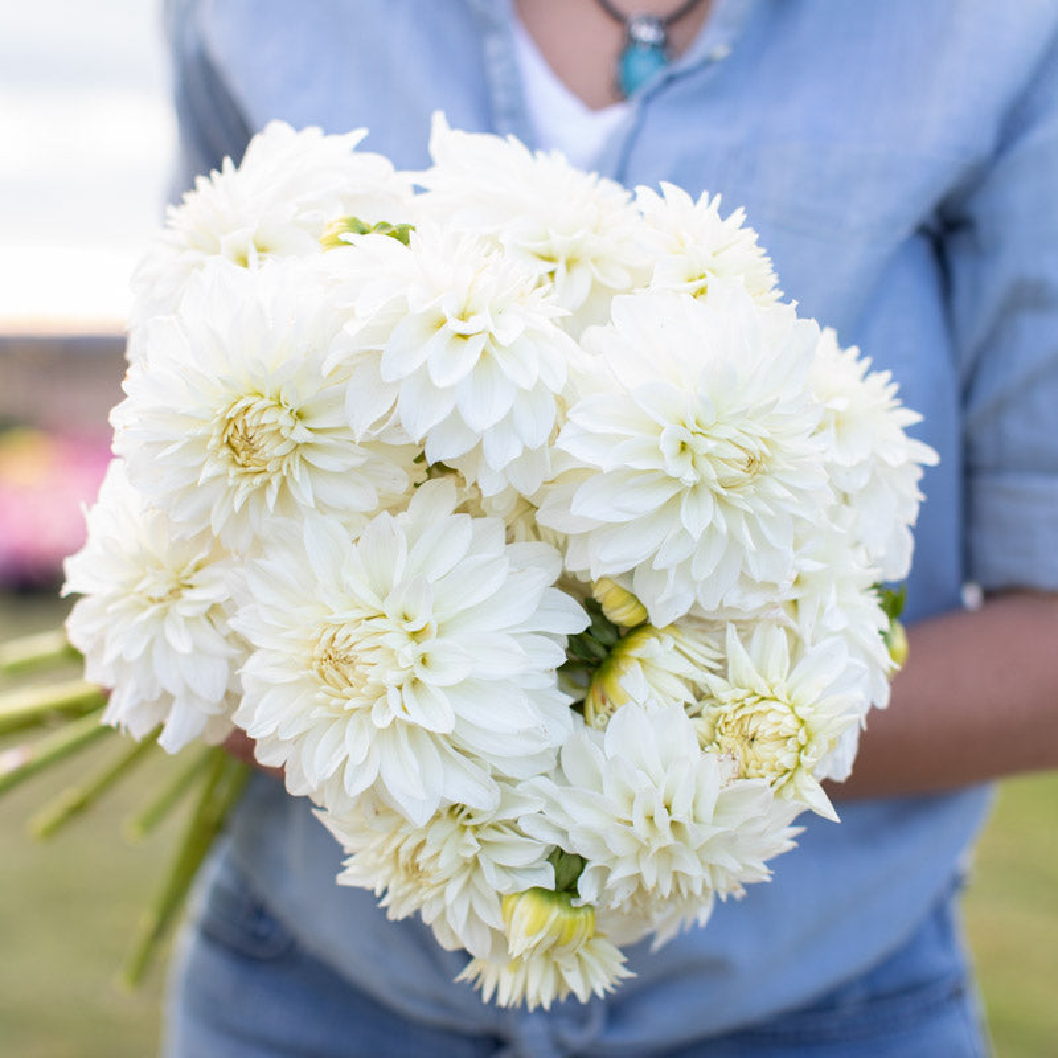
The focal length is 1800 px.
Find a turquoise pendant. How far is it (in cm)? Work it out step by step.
Location: (642, 53)
Edge pixels: (626, 98), (652, 16)
Apparent span = sqrt((652 - 626)^2 + (98 - 16)^2) = 86 px
Physical span: about 4.3 cm
Depth = focal length * physical span / apparent span = 1800 * 4.3 / 86 = 90.0 cm
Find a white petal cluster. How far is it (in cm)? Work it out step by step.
Location: (496, 533)
Edge pixels: (185, 196), (787, 844)
Apparent span = sqrt((787 - 185)^2 + (844 - 196)^2) = 884 px
Physical span: about 30.2 cm
Depth = focal length * physical span / apparent span = 1800 * 30.2 / 884 = 61.5 cm
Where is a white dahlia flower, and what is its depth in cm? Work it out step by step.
Location: (406, 657)
Edge pixels: (242, 673), (583, 623)
Apparent span = sqrt((583 - 242)^2 + (673 - 623)^2) = 345 px
Physical span: about 11.6 cm
Depth = focal length * physical span / apparent span = 1800 * 11.6 / 345 = 60.5 cm
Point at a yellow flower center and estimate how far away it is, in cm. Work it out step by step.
Location: (758, 737)
Edge pixels: (702, 716), (812, 762)
Apparent span = sqrt((812 - 702)^2 + (762 - 716)^2) = 119 px
Physical span: about 4.0 cm
Depth = focal length * physical span / apparent span = 1800 * 4.0 / 119 = 60.5 cm
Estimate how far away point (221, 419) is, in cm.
61.0
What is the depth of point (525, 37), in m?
0.928
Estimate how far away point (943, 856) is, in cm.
91.9
